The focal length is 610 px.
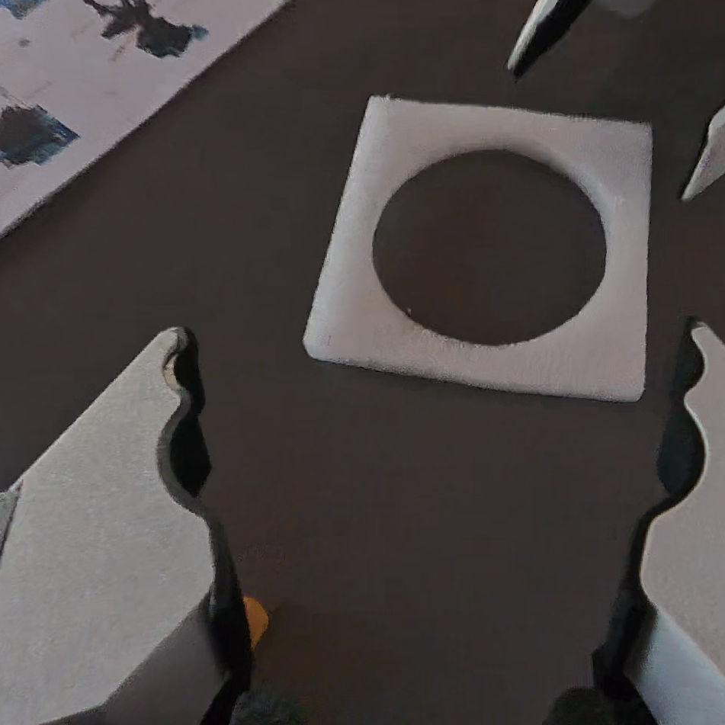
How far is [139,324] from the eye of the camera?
25.1 cm

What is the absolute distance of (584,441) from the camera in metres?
0.20

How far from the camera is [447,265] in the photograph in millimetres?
238

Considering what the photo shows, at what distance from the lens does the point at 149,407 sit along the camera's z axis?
10.7 cm

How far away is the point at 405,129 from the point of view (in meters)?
0.26

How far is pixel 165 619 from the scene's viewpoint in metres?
0.07

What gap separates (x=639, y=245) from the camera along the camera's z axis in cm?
21.7

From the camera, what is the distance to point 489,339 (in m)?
0.22

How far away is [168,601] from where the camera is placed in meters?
0.07
